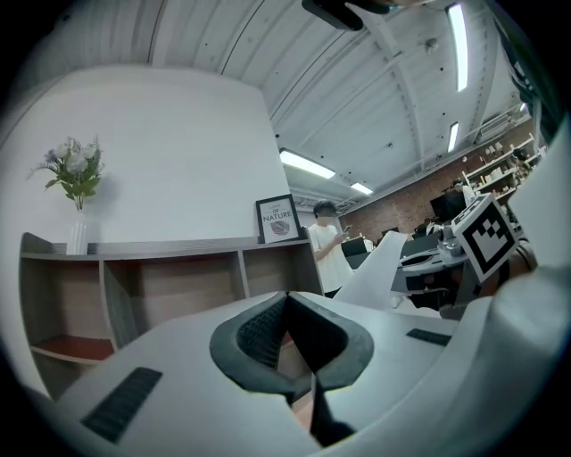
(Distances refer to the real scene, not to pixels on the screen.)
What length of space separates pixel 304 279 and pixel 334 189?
390.9 centimetres

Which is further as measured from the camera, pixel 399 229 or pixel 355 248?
pixel 399 229

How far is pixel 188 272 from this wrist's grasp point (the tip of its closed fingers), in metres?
0.38

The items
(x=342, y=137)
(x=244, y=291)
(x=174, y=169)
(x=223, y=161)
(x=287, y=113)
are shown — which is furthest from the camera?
(x=342, y=137)

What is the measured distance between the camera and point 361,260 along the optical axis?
2259 millimetres

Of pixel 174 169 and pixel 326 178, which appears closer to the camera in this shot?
pixel 174 169

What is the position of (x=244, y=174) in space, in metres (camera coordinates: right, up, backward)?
(-0.192, 0.234, -0.572)

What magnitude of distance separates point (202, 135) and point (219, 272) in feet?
2.01

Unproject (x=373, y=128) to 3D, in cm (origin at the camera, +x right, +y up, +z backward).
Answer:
(156.1, 175.4, -187.0)

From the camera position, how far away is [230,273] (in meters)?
0.39

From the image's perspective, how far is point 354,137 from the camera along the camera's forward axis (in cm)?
207.2

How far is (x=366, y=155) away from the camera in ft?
8.59

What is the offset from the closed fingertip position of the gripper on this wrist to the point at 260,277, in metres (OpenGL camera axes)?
(-0.099, -0.128, -0.348)

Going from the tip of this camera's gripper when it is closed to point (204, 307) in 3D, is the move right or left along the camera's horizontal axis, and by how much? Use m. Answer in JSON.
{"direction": "left", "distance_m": 0.246}

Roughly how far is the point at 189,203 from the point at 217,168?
0.20 metres

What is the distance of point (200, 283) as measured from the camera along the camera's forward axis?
0.34 m

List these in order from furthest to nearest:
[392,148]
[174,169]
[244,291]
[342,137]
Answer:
1. [392,148]
2. [342,137]
3. [174,169]
4. [244,291]

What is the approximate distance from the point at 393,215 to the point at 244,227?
5504 millimetres

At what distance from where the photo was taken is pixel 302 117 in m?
1.57

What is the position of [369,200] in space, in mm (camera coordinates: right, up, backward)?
(3267, 1016, -4774)

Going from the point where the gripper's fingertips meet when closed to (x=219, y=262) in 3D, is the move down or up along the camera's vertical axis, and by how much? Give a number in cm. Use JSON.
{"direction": "down", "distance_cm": 6.2}

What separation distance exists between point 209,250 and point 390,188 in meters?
5.92

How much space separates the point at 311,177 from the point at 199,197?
9.715ft

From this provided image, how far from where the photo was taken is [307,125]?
1721 millimetres

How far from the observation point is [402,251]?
5.635ft

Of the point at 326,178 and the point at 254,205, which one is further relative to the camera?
the point at 326,178

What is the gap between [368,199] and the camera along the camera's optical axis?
4.83 m
